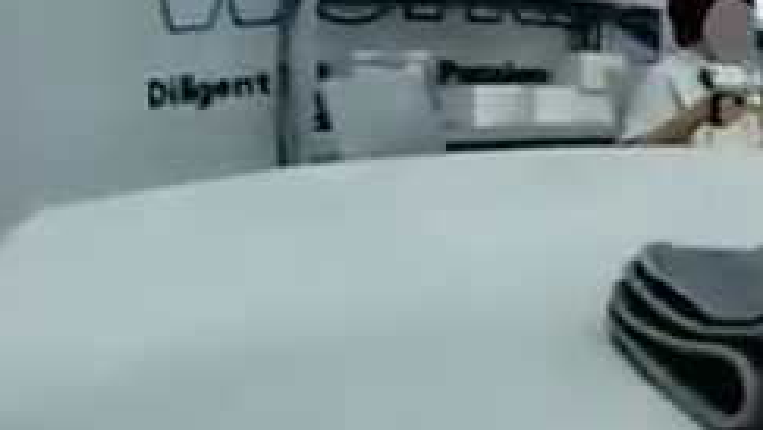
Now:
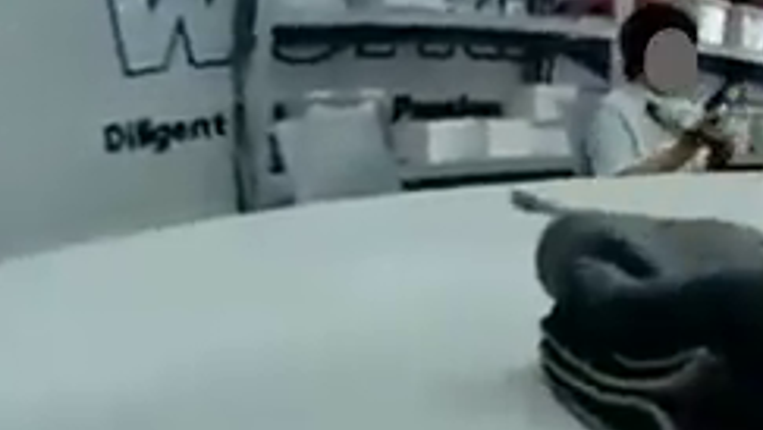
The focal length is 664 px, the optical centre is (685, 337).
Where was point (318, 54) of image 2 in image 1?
[366, 15]
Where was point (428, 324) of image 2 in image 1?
[480, 279]
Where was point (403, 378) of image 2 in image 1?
[456, 330]
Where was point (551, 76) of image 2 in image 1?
[599, 45]
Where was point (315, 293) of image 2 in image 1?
[364, 245]
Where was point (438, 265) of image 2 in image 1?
[488, 222]
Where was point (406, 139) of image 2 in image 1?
[452, 102]
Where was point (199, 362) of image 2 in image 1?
[243, 308]
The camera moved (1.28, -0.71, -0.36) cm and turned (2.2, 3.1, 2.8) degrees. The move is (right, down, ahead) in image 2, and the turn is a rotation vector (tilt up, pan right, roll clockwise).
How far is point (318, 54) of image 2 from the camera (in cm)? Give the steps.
In image 1: (366, 15)
Lens distortion: too large to triangulate
Estimated depth ≈ 223.3 cm
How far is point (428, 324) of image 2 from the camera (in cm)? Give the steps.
In image 1: (480, 279)
Lens distortion: too large to triangulate
Estimated depth ≈ 44.0 cm
